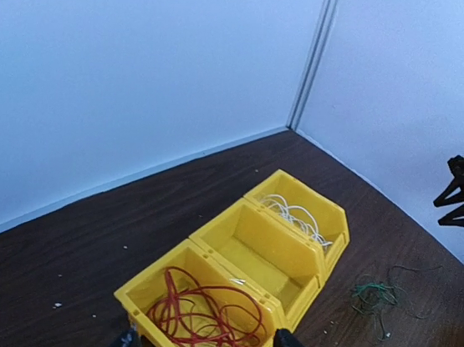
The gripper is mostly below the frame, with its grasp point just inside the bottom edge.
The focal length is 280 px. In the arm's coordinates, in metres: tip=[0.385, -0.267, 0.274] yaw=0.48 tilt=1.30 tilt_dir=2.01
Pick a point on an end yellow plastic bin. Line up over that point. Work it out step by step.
End yellow plastic bin: pixel (145, 289)
Spot straight below the gripper: below the picture
Error right in the picture ~ -0.048 m
Error up in the picture ~ 0.132 m
Picture right, in the arm's axes = (cos(yaw), sin(yaw)) = (cos(0.48), sin(0.48)) = (0.887, 0.462)
Picture up, in the arm's axes = (-sin(yaw), cos(yaw)) = (-0.462, 0.887)
Move = error right * picture right + error up * picture up = -0.048 * (0.887, 0.462) + 0.132 * (-0.462, 0.887) = (-0.104, 0.095) m
Goal = tip + move = (0.385, -0.267) + (-0.104, 0.095) = (0.281, -0.172) m
Distance to move = sqrt((-0.104)**2 + 0.095**2) = 0.141 m
Lined up already (within 0.02 m)? 0.141 >= 0.02, so no
